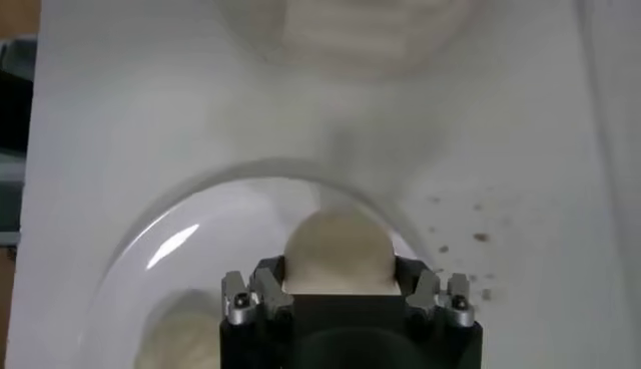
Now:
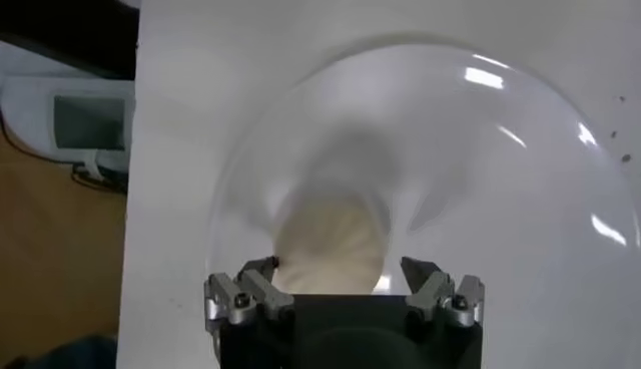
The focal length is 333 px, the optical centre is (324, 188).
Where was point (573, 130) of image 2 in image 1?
[388, 235]
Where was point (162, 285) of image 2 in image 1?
out of view
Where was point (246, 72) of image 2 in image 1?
[120, 203]
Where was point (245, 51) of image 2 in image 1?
[119, 185]
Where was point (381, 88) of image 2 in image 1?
[230, 213]
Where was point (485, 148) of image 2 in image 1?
hidden
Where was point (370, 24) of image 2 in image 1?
[225, 155]
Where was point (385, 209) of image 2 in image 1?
hidden
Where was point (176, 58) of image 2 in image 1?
[58, 195]
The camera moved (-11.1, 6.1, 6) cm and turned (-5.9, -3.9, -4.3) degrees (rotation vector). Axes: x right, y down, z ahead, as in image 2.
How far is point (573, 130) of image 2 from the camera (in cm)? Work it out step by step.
Same point in image 1: (388, 235)
Lens distortion: small
Corrected for the turn = (388, 235) rotated by (5.9, 3.9, 4.3) degrees = (409, 206)
Shift in x = 409 − 573 = -164 px
Pixels from centre = 409 − 324 = 85 px
Depth = (focal length × move right − pixels from centre × move ahead) ÷ shift = (333 × (-11.1) − 85 × 6) ÷ (-164) = (-3696.3 − 510) ÷ (-164) = -4206.3 ÷ (-164) = 25.6 cm
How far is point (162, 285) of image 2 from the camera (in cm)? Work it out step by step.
Same point in image 1: out of view, so can't triangulate
Depth ≈ 26.1 cm
